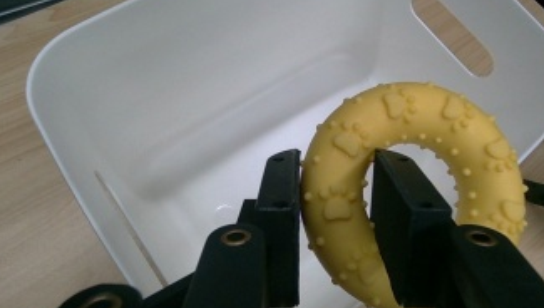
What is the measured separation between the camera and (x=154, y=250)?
0.932 ft

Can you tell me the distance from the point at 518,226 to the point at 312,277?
0.717ft

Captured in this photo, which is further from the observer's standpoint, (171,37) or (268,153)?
(268,153)

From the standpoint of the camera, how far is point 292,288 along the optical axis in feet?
0.26

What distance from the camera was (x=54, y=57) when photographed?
18.3cm

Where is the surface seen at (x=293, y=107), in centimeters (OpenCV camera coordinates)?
(2.0, -4.2, 33.2)

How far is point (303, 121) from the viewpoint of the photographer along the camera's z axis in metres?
0.33

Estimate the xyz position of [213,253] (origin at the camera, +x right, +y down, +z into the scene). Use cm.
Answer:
(-1.1, 1.8, 6.7)

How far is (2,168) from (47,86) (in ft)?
0.54

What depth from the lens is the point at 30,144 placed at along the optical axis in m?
0.31

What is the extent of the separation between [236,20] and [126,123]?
10.4 cm

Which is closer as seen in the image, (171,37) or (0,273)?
(171,37)

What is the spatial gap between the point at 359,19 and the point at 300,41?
56mm

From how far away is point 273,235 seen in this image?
77mm

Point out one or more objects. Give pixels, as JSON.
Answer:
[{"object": "yellow ring toy", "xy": [337, 174]}]

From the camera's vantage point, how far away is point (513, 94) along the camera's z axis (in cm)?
23.7

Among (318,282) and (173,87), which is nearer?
(173,87)

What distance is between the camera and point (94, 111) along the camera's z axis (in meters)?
0.23
